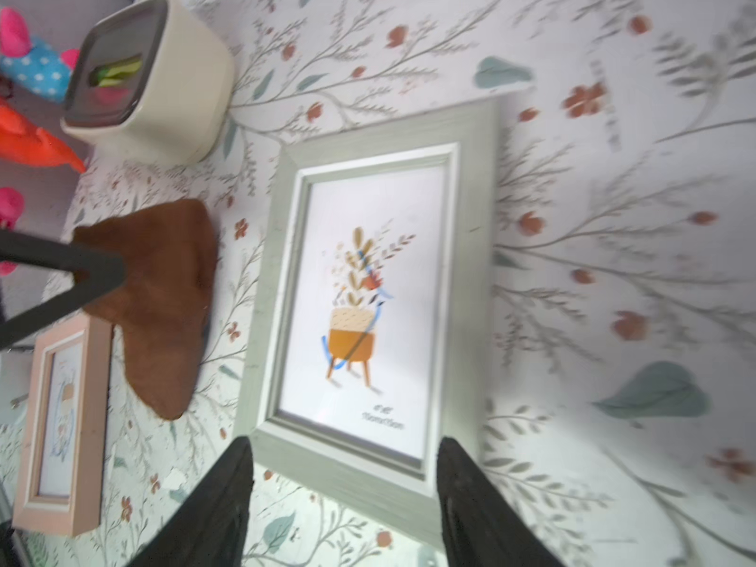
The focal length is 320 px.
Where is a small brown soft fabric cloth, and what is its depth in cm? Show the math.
Position in the image: (163, 239)
Opposite edges: (140, 210), (170, 419)
Size in the image = √((170 - 140)² + (419 - 210)²) = 211 px
Real size ≈ 15.9 cm
Depth = focal length · real size / size in the image = 320 · 15.9 / 211 = 24.1 cm
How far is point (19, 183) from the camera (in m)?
0.461
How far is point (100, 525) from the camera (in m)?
0.297
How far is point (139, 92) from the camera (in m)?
0.252
